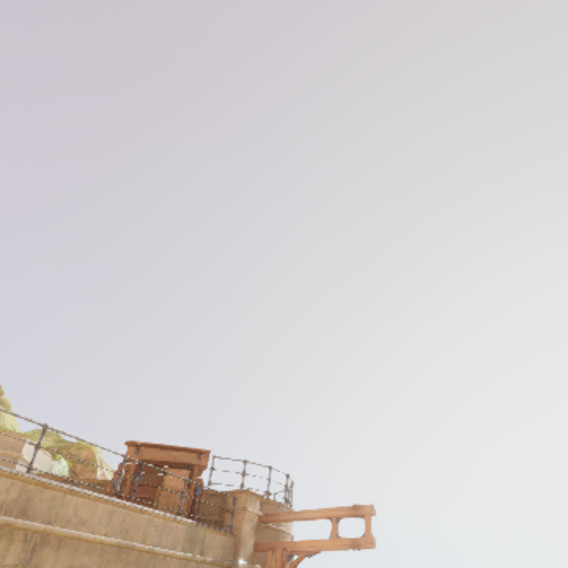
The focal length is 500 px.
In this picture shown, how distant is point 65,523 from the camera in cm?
1050

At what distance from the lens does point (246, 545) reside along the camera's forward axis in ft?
48.5

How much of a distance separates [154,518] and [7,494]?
3676 mm

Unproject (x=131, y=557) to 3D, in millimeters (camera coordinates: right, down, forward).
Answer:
(-2923, 5539, 11665)

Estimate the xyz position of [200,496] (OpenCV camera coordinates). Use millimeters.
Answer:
(-2067, 5832, 15376)

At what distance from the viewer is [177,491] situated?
14.5 m

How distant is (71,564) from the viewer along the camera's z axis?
10.5m

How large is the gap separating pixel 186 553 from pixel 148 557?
50.1 inches

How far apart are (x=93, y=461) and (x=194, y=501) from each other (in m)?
7.54

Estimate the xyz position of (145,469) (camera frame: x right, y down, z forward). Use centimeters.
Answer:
(-359, 506, 1550)

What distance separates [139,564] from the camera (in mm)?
11819

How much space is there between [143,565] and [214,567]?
2.56 m

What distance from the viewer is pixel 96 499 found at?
36.5 feet

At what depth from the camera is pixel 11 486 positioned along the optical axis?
9747 millimetres

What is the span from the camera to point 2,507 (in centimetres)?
957

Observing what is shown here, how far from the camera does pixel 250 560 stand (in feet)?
48.7

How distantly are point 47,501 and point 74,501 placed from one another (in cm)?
58
